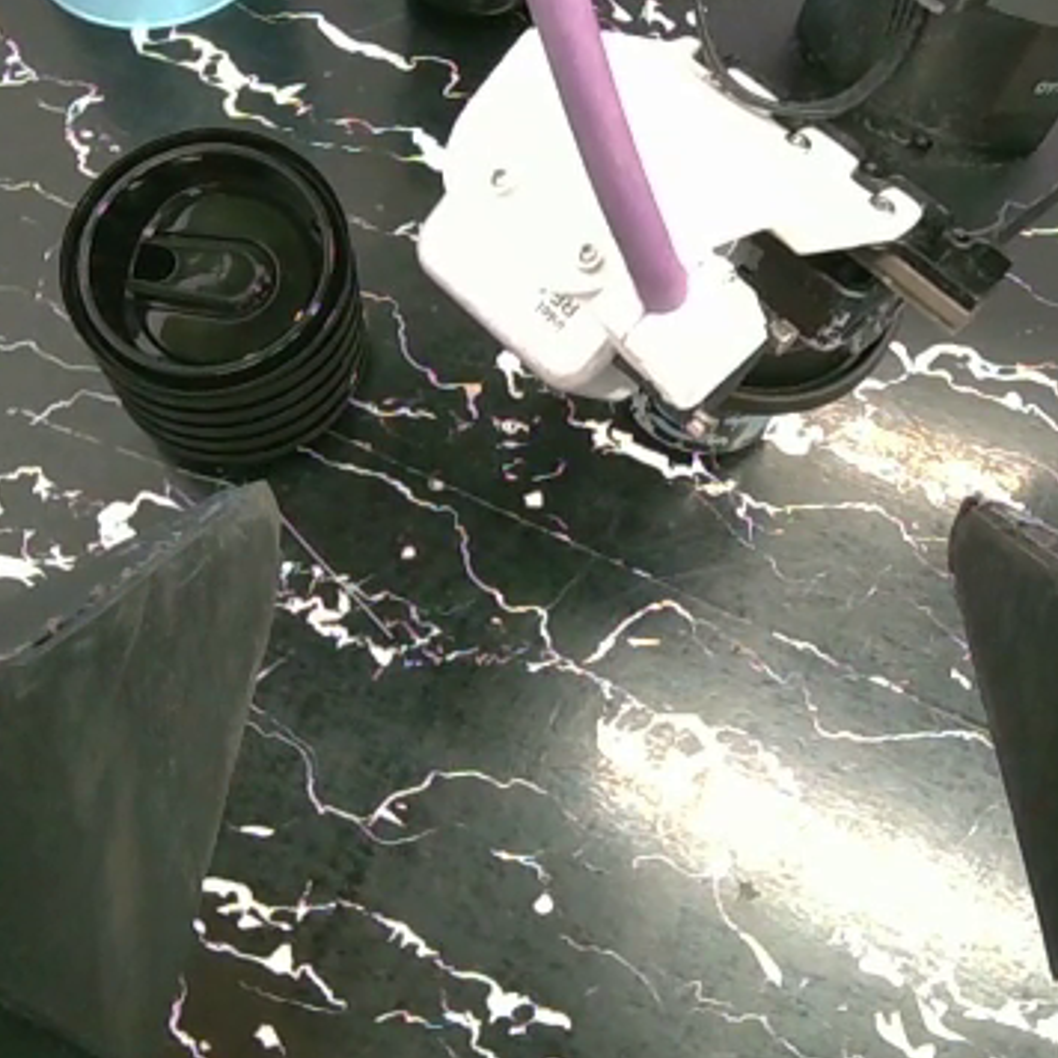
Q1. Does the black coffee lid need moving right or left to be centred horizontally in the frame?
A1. Right.

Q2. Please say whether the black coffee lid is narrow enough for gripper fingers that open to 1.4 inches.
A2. No.

